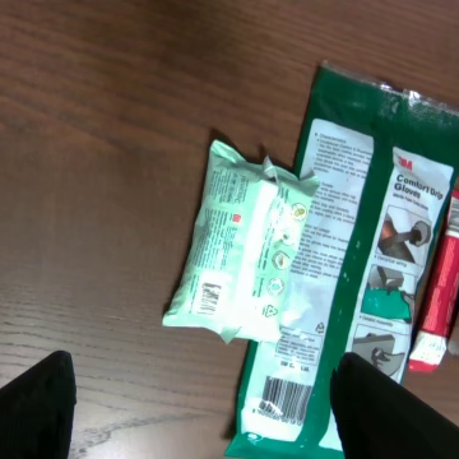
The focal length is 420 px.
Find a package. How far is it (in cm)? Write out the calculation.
Pixel: (253, 216)
Edge pixels: (219, 335), (267, 159)
Span in pixels = √((267 - 219)² + (335 - 159)²) = 182 px
True span ≈ 12.7 cm
Depth = focal length · true span / span in pixels = 420 · 12.7 / 182 = 29.3 cm
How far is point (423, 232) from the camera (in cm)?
32.9
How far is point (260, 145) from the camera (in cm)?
31.1
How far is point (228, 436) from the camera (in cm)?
31.3
